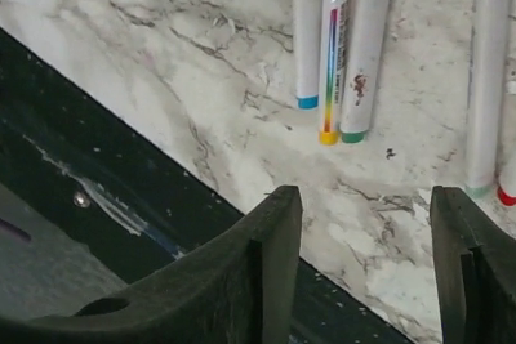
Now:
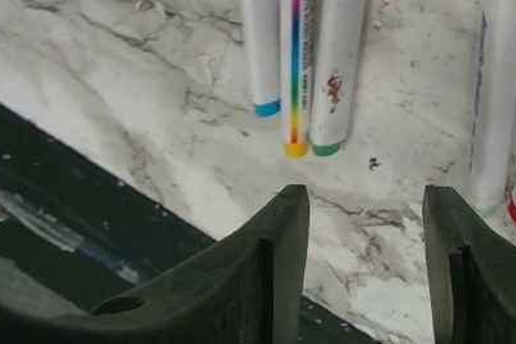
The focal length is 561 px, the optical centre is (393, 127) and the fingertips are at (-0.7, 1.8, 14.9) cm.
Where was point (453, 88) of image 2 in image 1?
[453, 88]
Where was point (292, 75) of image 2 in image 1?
[327, 74]
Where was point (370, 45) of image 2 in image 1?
[389, 52]
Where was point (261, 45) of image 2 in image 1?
[305, 49]
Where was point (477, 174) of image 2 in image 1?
[471, 160]
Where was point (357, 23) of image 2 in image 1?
[379, 34]
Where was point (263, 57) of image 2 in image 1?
[307, 58]
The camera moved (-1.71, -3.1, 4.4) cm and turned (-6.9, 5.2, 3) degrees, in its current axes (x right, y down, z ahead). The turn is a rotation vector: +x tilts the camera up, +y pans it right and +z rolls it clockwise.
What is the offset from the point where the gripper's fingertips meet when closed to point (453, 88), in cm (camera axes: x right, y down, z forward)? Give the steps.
Same point in image 1: (453, 88)
Lens distortion: small
With the camera's turn undone = (453, 88) rotated by (6.9, -5.2, -3) degrees = (398, 18)
Shift in y = 18 - 88 = -70 px
Pixels from centre = 18 - 127 = -109 px
Depth = (focal length × move down - pixels from centre × move ahead) / shift = (561 × (-3.1) - (-109) × 4.4) / (-70) = (-1739.1 - (-479.6)) / (-70) = -1259.5 / (-70) = 18.0 cm
Right of the camera = (x - centre x) × depth / focal length = (453 - 393) × 18.0 / 561 = 1.9 cm
Down from the camera = (y - centre y) × depth / focal length = (88 - 127) × 18.0 / 561 = -1.3 cm
Offset = (right, down, depth) - fingertips = (1.9, -1.3, 18.0) - (-0.7, 1.8, 14.9) = (2.6, -3.1, 3.1) cm
Between the fingers? no
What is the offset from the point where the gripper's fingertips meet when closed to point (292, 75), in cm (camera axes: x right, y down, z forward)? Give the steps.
Same point in image 1: (327, 74)
Lens distortion: small
With the camera's turn undone = (327, 74) rotated by (6.9, -5.2, -3) degrees = (268, 8)
Shift in y = 8 - 75 = -67 px
Pixels from centre = 8 - 127 = -119 px
Depth = (focal length × move down - pixels from centre × move ahead) / shift = (561 × (-3.1) - (-119) × 4.4) / (-67) = (-1739.1 - (-523.6)) / (-67) = -1215.5 / (-67) = 18.1 cm
Right of the camera = (x - centre x) × depth / focal length = (292 - 393) × 18.1 / 561 = -3.3 cm
Down from the camera = (y - centre y) × depth / focal length = (75 - 127) × 18.1 / 561 = -1.7 cm
Offset = (right, down, depth) - fingertips = (-3.3, -1.7, 18.1) - (-0.7, 1.8, 14.9) = (-2.6, -3.5, 3.2) cm
Between the fingers? no
